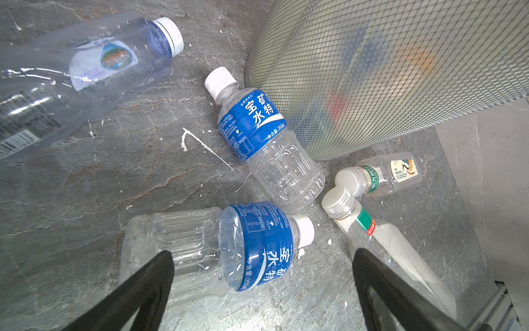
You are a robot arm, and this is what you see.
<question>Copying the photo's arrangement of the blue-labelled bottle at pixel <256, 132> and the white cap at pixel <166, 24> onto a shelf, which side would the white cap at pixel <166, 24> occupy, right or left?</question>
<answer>left</answer>
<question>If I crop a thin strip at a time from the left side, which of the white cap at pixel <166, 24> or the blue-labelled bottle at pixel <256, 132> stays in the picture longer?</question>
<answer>the blue-labelled bottle</answer>
